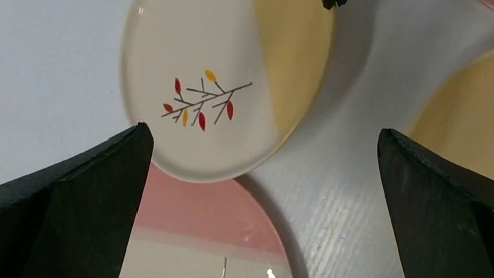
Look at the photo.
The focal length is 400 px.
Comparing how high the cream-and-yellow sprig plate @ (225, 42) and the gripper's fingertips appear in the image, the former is higher.
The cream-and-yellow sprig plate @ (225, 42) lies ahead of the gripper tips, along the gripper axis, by 148 mm.
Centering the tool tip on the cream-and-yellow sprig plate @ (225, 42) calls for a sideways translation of 39 mm to the left.
